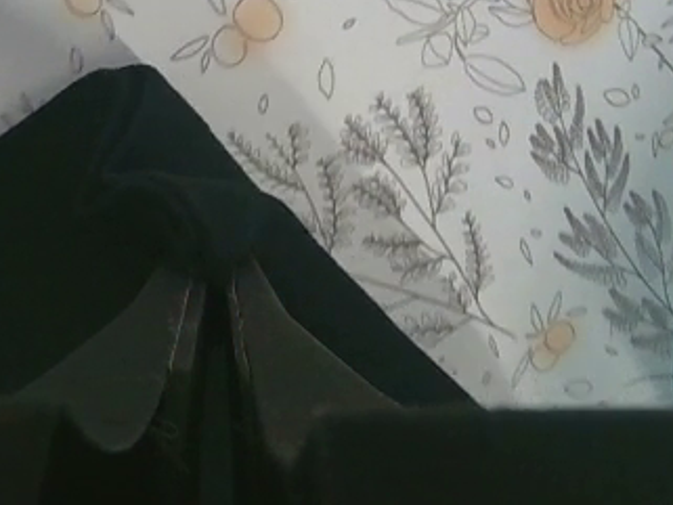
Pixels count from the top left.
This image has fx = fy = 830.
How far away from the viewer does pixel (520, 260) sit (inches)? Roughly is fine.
10 in.
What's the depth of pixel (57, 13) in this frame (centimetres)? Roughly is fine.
18 cm.
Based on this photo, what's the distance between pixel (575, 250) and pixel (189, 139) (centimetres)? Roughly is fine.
13 cm.
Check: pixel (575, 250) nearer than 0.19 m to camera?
Nope.
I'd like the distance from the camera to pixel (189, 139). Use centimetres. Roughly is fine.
18 cm.
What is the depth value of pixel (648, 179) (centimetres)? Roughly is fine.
26 cm.
